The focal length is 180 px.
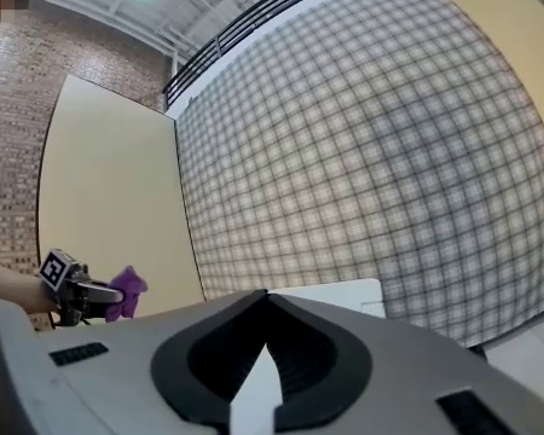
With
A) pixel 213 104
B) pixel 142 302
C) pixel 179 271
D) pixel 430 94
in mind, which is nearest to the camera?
pixel 430 94

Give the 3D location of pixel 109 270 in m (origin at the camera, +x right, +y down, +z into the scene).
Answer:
(-0.811, 0.279, 0.729)

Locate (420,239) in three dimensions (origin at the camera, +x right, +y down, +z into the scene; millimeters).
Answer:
(505, 85, 524)

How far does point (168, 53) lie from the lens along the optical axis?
9.578 feet

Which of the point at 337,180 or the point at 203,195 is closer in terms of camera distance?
the point at 337,180

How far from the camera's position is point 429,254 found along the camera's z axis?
0.509 m

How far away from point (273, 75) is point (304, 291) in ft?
3.199

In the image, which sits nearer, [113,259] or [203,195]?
[113,259]

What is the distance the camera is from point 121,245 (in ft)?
2.669

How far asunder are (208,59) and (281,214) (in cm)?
293.7

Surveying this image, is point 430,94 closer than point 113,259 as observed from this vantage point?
Yes

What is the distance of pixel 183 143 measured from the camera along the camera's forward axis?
3.944 feet

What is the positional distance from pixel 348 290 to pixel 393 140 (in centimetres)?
53.0

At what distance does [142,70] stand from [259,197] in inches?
153.28

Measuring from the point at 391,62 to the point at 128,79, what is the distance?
150.59 inches

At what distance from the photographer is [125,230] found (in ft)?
2.788

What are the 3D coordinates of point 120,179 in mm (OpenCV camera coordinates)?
(-879, -205, 864)

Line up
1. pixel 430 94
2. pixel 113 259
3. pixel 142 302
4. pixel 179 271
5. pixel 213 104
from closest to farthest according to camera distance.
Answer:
pixel 430 94, pixel 113 259, pixel 142 302, pixel 213 104, pixel 179 271

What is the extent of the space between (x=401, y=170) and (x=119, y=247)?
4.350 feet

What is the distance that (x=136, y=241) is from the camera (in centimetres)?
89.3

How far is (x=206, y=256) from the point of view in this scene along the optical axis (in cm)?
111.7

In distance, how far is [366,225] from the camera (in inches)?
24.16

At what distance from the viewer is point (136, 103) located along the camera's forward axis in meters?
0.972
